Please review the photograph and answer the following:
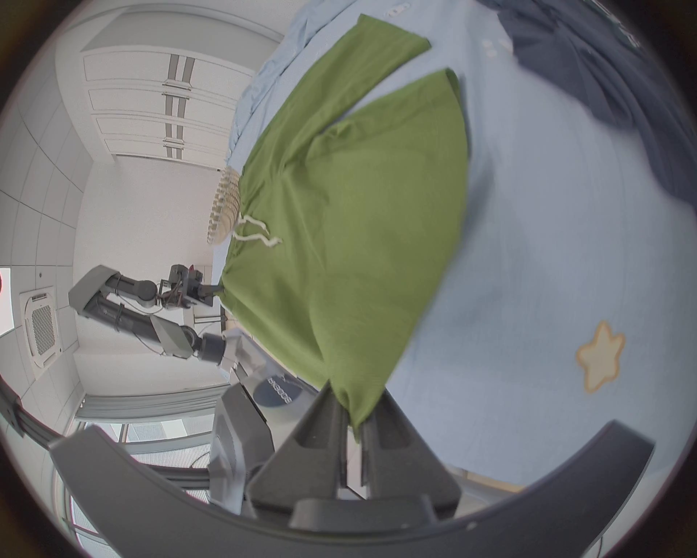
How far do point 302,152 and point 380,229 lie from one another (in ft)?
0.55

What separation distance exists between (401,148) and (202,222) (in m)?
3.56

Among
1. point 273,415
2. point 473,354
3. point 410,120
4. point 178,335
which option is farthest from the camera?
point 178,335

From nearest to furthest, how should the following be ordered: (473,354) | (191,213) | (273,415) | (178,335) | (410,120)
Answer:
(473,354)
(410,120)
(273,415)
(178,335)
(191,213)

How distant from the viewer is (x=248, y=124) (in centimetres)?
69.9

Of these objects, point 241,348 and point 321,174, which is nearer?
point 321,174

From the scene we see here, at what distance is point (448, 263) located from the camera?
114 millimetres

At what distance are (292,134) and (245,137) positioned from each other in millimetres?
759

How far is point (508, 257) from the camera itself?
3.49 inches

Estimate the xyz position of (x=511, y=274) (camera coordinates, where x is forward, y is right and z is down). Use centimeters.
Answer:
(8.7, 9.5, -0.3)

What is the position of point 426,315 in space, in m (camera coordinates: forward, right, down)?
(0.126, 0.056, 0.025)

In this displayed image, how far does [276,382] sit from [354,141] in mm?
344

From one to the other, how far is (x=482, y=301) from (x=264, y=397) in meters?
0.29

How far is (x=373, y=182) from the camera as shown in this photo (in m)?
0.15

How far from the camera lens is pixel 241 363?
0.39 metres

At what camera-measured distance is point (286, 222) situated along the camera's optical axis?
23.2cm

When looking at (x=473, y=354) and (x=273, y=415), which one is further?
(x=273, y=415)

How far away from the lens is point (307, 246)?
20.9 cm

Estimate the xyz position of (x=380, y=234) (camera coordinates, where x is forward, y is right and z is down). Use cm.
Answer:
(14.2, 2.6, -3.5)

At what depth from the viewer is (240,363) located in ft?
1.30

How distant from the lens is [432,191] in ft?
0.38

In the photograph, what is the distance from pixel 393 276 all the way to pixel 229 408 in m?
0.29

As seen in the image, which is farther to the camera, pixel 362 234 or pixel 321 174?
pixel 321 174
